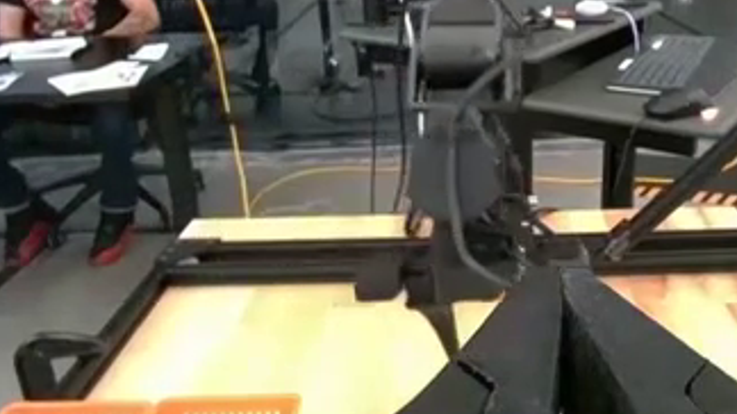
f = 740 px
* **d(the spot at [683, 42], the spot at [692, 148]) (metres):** 0.41
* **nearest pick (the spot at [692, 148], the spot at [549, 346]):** spot at [549, 346]
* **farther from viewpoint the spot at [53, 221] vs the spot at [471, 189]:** spot at [53, 221]
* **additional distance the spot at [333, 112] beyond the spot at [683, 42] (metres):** 2.11
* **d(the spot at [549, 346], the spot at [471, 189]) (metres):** 0.42
